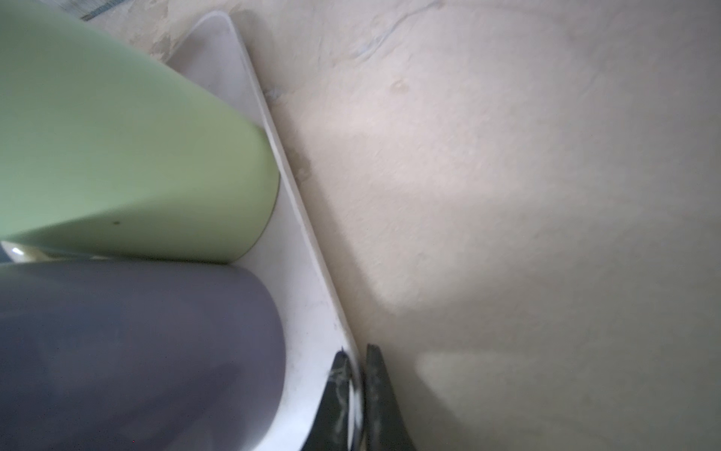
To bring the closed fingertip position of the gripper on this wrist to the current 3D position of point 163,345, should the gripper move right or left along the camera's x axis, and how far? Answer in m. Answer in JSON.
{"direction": "left", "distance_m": 0.056}

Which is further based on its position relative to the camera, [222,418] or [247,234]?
[247,234]

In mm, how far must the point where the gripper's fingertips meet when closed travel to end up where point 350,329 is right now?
14

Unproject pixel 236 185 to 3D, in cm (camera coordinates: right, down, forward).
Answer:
(-5.2, -1.5, 11.0)

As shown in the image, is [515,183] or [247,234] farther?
[247,234]

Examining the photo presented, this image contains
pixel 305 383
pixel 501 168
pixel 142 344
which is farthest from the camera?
pixel 305 383

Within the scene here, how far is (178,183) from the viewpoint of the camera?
0.300ft

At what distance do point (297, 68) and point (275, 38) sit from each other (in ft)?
0.11

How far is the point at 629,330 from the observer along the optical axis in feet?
0.23

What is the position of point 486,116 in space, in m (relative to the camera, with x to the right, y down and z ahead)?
(0.049, -0.038, 0.096)

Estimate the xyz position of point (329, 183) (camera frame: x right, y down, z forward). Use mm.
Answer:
(-13, -18, 122)

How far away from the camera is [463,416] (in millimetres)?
82

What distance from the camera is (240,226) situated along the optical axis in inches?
4.70

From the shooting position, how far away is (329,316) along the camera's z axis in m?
0.11

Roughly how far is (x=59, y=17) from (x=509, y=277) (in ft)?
0.51

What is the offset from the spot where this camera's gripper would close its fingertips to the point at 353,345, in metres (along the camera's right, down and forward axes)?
(-0.002, -0.008, 0.001)

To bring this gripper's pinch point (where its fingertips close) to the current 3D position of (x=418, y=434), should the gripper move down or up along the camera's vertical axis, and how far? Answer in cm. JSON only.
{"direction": "down", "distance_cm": 1.7}

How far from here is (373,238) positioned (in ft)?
0.35

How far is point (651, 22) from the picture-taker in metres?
0.08

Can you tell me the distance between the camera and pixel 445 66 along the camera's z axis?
0.351 feet

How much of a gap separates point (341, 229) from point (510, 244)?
66 mm

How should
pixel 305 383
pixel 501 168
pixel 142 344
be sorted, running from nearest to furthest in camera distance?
pixel 142 344 → pixel 501 168 → pixel 305 383

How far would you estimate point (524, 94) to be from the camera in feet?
0.30

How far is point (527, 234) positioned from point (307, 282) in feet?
0.29

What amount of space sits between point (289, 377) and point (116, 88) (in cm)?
11.8

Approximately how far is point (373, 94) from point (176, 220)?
0.321 ft

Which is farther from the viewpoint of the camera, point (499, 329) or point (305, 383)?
point (305, 383)
